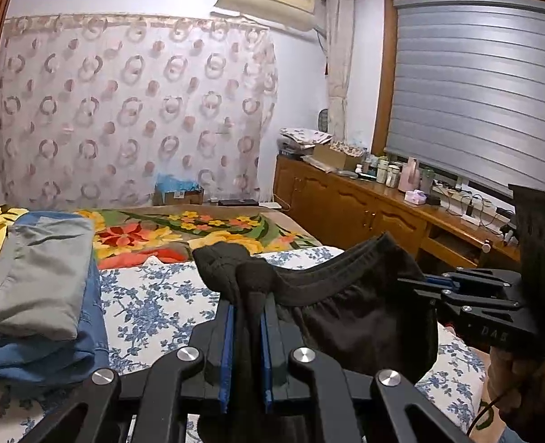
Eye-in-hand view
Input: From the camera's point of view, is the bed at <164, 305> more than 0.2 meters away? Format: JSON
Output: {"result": true}
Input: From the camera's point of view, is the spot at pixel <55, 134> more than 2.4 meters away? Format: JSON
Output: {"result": false}
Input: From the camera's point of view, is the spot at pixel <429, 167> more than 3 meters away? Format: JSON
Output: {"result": false}
